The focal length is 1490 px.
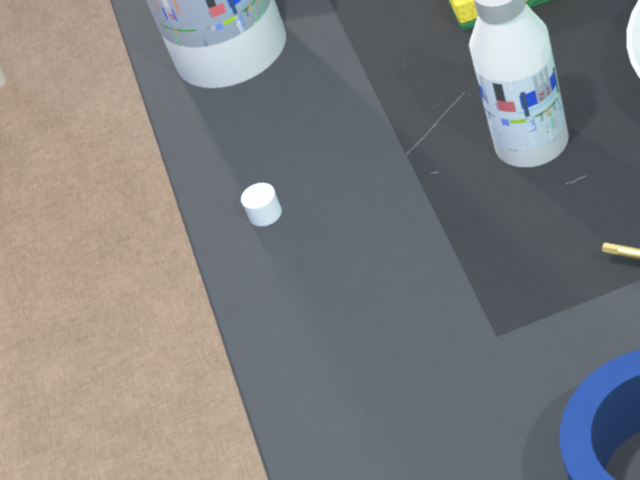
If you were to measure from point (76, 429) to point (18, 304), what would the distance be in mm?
239

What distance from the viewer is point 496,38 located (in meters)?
0.900

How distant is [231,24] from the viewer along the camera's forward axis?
1068mm

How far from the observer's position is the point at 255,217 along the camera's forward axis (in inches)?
38.96

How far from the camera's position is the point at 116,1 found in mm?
1218

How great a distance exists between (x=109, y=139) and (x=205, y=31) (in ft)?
3.353

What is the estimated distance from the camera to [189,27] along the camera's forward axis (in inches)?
41.99

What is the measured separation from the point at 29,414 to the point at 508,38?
103.0 cm

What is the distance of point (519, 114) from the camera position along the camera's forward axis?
933 millimetres

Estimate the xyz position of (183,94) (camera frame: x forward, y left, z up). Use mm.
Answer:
(1112, 102, 109)

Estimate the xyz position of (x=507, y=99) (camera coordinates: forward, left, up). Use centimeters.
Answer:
(92.6, -11.6, 8.7)

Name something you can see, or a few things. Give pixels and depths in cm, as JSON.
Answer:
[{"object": "bottle", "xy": [518, 83], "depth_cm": 91.5}]

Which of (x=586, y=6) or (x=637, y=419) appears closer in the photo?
(x=637, y=419)

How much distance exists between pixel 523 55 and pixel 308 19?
0.894ft

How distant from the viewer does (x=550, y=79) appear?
92.7cm

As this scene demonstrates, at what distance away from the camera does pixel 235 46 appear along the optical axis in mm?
1082

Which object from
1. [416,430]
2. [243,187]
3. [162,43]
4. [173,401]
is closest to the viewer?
[416,430]

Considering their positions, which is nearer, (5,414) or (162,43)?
(162,43)
